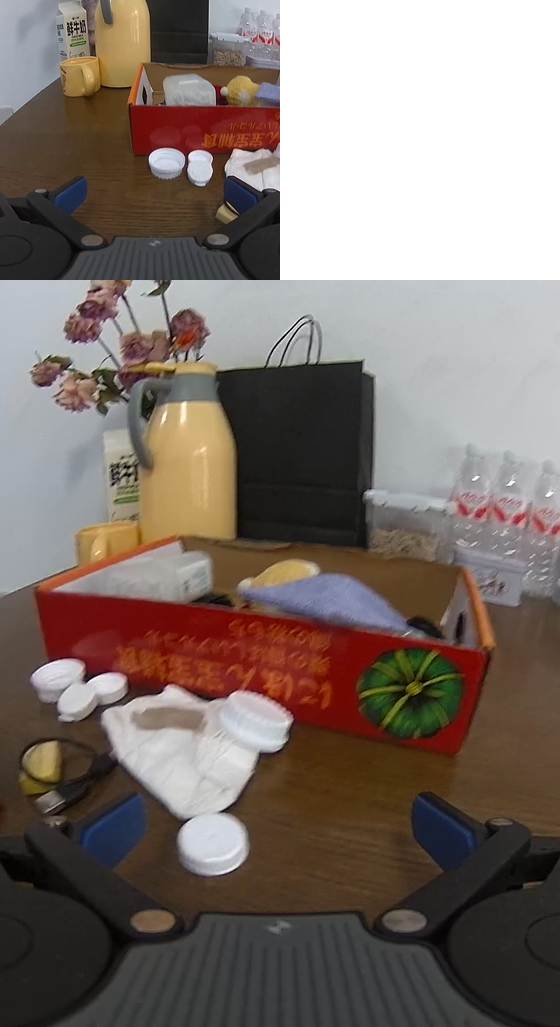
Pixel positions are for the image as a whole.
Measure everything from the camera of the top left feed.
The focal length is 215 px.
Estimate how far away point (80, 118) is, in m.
0.371
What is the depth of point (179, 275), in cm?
4.5
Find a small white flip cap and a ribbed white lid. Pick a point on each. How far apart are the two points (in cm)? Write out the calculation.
Small white flip cap: pixel (199, 167), depth ≈ 23.2 cm
Ribbed white lid: pixel (166, 163), depth ≈ 23.6 cm
Difference in the image plane ≈ 3.7 cm
Depth difference = 23.6 − 23.2 = 0.4 cm
Distance = √(difference in the image plane² + depth difference²) = √(3.7² + 0.4²) = 3.7 cm
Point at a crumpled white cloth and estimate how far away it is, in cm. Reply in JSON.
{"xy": [269, 173], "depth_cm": 21.9}
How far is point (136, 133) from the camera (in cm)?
25.4
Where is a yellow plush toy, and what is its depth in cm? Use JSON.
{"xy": [242, 91], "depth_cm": 32.0}
